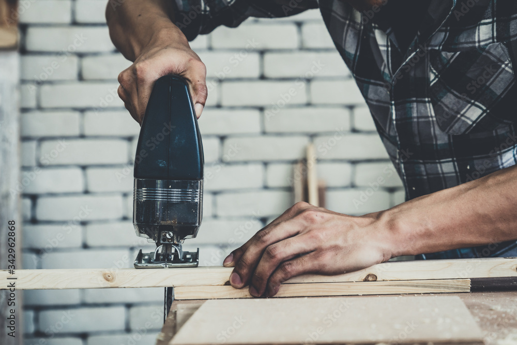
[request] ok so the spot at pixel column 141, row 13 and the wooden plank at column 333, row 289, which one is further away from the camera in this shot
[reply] spot at pixel column 141, row 13
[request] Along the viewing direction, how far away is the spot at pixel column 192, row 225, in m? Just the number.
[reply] 0.582
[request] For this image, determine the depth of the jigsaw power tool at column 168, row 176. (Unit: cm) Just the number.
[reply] 57.4
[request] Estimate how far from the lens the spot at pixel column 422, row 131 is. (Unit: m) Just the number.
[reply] 0.755
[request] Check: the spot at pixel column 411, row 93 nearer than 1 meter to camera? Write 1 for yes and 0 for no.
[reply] 1
